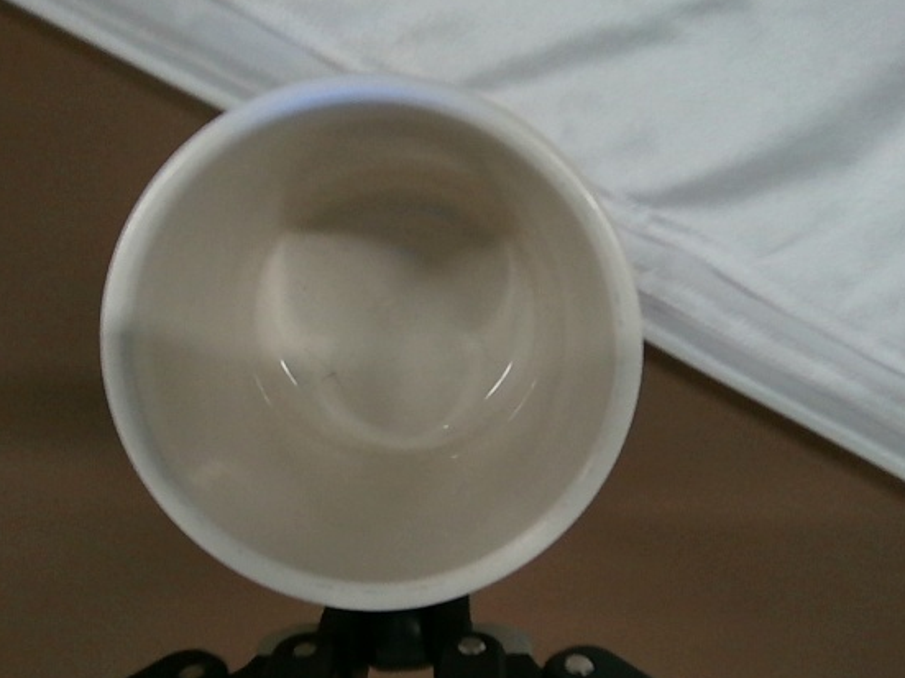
Prompt: Guess how far the cup at column 373, row 330 is from the lens.
Response: 19.1 centimetres.

Prompt: What would you say the width of the cup at column 373, row 330 is?
Response: 9.8 centimetres.

